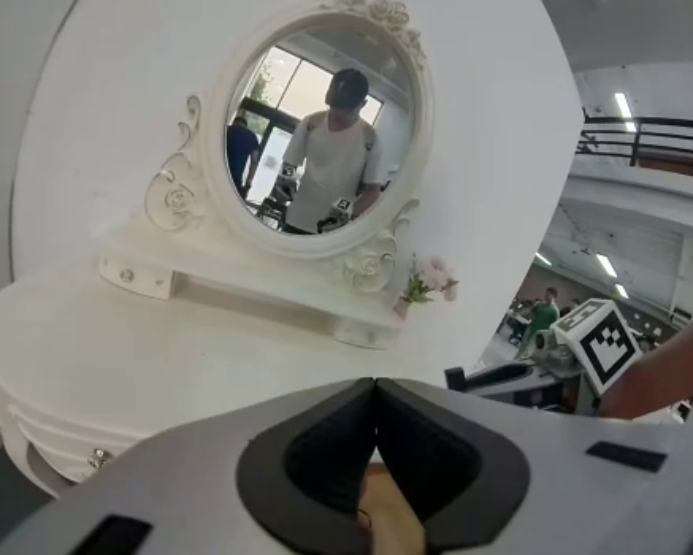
(1) Find the distance between the spot at <421, 146> and the camera.
Solution: About 56.7 centimetres.
(2) What's the distance to the spot at <446, 224> from the camera position?
Solution: Around 69.3 centimetres.
(3) What's the z-distance of the spot at <297, 89> from the camera?
Solution: Looks like 48.0 centimetres.
(4) Quick one: the spot at <557, 262> or the spot at <500, 259>, which is farther out from the camera?
Solution: The spot at <557, 262>, by depth.
(5) I'd like the distance from the camera to the spot at <392, 157>.
Solution: Looks like 58.8 centimetres.
(6) what is distance of the spot at <214, 329> to the camera
Solution: It's about 46.1 centimetres away.
